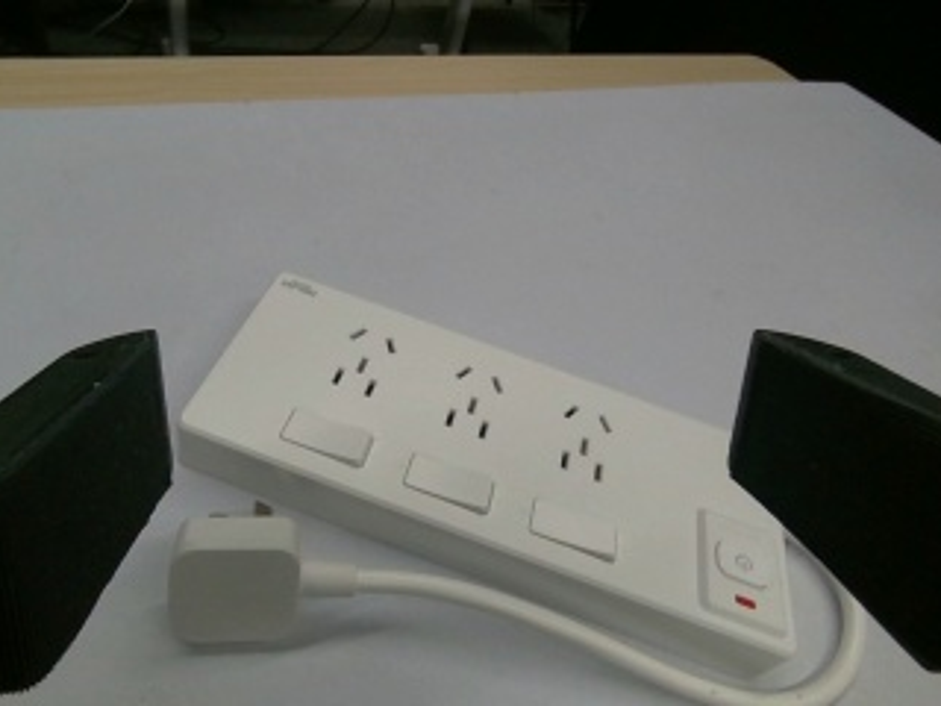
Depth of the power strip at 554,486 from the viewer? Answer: ~22 cm
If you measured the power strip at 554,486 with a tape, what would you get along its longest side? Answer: ~21 cm
